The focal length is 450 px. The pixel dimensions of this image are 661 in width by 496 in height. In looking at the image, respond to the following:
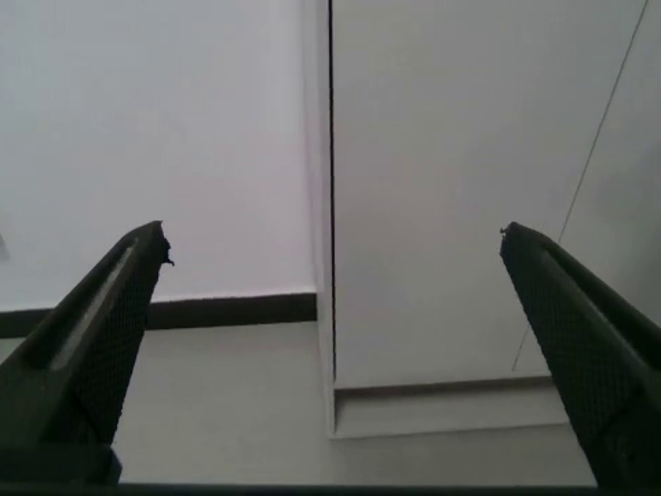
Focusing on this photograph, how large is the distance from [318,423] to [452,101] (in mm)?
477

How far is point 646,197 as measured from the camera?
0.423 metres

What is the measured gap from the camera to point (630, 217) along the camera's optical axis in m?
0.433

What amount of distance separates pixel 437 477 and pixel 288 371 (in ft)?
0.839

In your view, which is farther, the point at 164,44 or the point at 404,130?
the point at 164,44

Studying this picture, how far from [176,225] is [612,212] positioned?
54.1cm

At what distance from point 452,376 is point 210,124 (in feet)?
1.463

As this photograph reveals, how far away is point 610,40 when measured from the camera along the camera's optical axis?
1.118 feet

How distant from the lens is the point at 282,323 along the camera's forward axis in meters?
0.763

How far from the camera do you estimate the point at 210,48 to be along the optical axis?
0.537 metres

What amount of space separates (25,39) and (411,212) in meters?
0.496

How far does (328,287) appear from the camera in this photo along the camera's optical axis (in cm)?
44.4

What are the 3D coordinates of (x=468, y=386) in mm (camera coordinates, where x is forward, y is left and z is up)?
(665, -201, -203)

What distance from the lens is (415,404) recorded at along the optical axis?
2.121 feet

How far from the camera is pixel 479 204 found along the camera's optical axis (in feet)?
1.351

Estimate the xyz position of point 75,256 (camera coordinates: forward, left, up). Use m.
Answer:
(0.668, 0.398, -0.014)

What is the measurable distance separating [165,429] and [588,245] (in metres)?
0.582

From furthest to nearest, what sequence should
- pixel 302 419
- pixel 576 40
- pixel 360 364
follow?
1. pixel 302 419
2. pixel 360 364
3. pixel 576 40

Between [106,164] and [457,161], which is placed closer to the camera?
[457,161]

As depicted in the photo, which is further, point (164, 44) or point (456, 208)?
point (164, 44)

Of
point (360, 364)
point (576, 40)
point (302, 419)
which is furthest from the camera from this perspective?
point (302, 419)

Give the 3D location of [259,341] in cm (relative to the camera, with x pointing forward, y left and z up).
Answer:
(73.5, 11.9, -15.4)

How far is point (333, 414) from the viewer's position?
585mm
